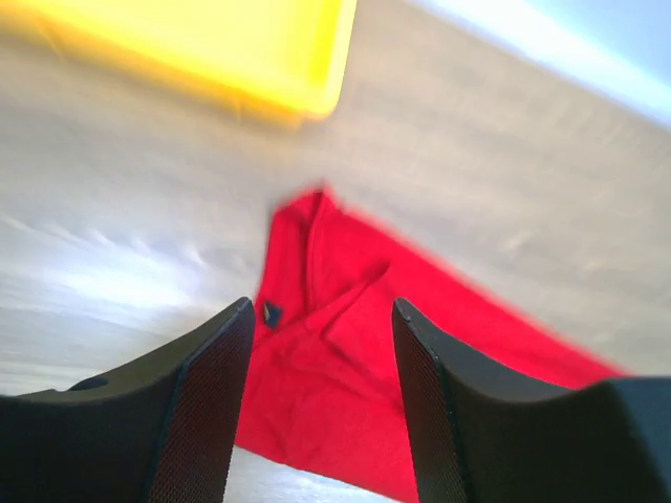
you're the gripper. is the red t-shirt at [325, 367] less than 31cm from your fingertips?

Yes

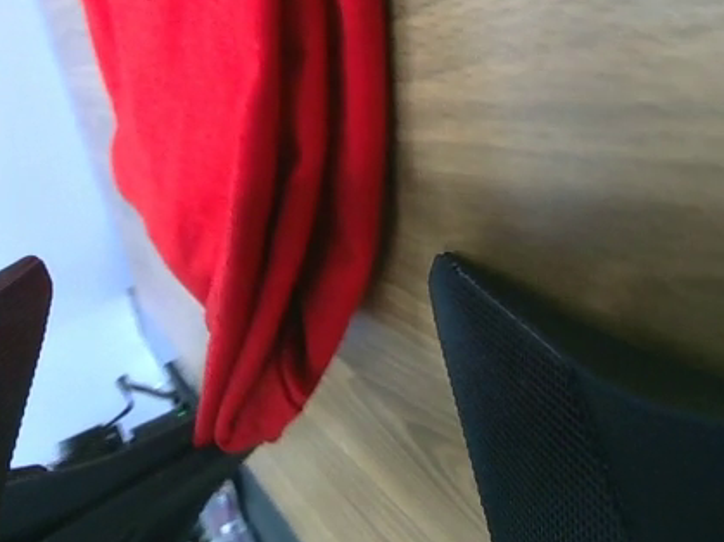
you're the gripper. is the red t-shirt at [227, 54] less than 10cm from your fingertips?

Yes

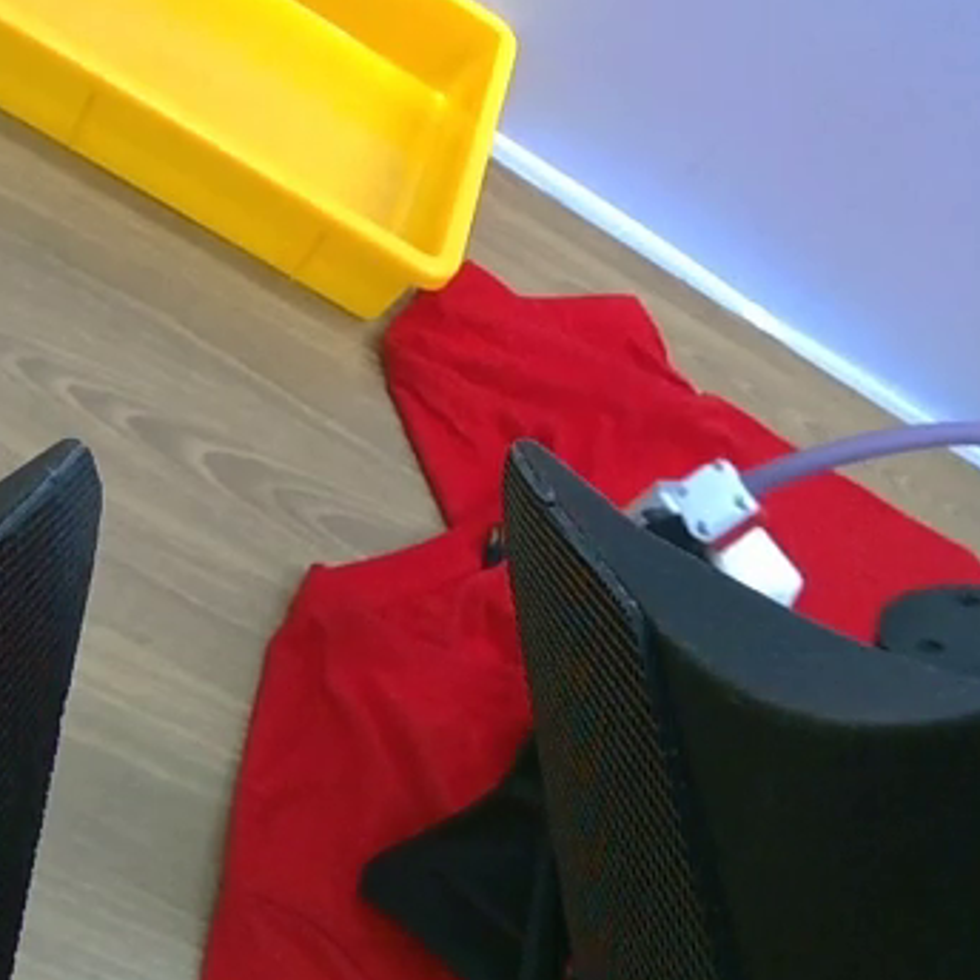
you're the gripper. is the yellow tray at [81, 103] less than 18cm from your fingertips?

No

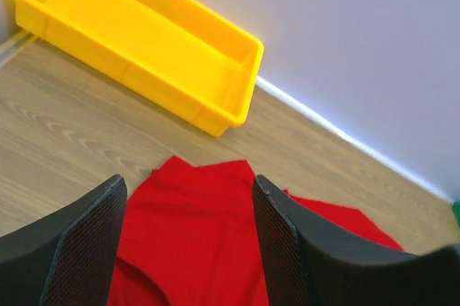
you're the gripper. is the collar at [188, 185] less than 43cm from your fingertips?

Yes

